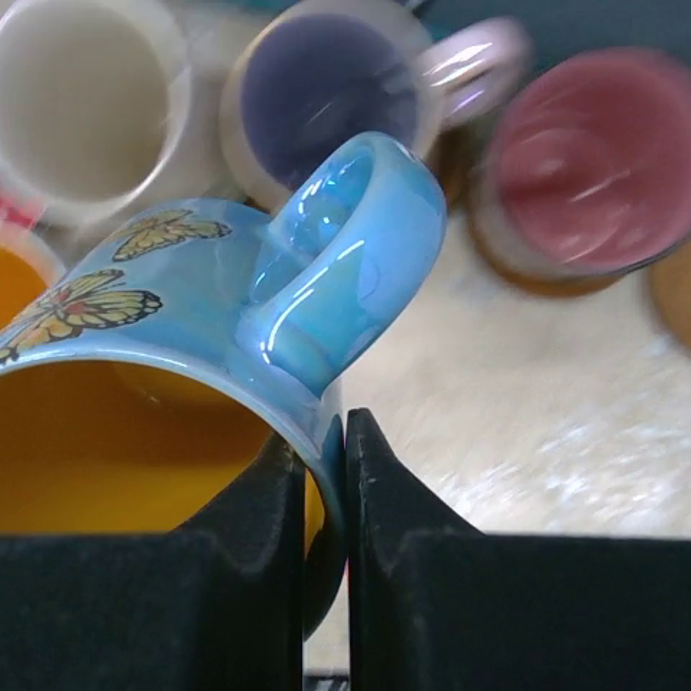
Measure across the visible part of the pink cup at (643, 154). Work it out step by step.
True size ~ 8.0 cm
Opposite edges: (639, 267), (648, 50)
Size in the image = sqrt((648 - 639)**2 + (267 - 50)**2) = 217 px
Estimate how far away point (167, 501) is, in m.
0.160
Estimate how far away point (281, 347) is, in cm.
11.4
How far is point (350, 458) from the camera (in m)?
0.110
